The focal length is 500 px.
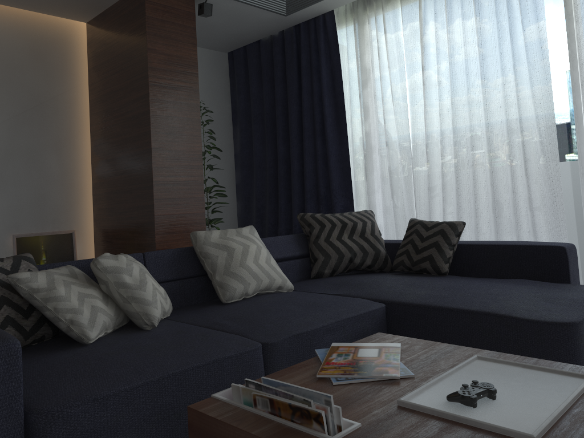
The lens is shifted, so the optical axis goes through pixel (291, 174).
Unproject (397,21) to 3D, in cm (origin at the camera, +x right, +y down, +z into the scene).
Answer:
(88, -128, 423)

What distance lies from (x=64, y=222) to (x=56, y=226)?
79 millimetres

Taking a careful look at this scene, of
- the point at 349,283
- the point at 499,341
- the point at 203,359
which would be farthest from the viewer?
the point at 349,283

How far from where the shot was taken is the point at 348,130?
462 centimetres

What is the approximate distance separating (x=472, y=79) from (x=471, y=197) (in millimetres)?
883

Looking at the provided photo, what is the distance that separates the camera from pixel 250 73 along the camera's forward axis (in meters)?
5.41

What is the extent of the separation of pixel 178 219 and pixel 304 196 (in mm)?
1472

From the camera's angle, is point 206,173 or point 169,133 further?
point 206,173

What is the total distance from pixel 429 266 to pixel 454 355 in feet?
5.32

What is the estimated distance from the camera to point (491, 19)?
12.2 ft

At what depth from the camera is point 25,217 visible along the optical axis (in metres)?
4.17

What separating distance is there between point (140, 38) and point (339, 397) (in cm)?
333

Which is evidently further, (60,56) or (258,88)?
(258,88)

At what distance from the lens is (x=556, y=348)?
199cm

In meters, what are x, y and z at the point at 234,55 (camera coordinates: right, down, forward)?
(-0.64, -1.32, 5.60)

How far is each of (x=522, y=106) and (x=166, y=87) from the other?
260 cm

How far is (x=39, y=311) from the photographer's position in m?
2.04

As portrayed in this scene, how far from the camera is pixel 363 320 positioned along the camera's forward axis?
234cm

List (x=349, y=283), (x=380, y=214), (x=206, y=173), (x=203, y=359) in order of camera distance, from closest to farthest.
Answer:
(x=203, y=359) < (x=349, y=283) < (x=380, y=214) < (x=206, y=173)

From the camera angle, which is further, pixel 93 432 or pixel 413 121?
pixel 413 121

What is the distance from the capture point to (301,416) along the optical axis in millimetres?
1070

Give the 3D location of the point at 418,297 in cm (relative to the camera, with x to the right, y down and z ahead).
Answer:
(63, 61, 250)

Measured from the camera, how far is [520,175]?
140 inches
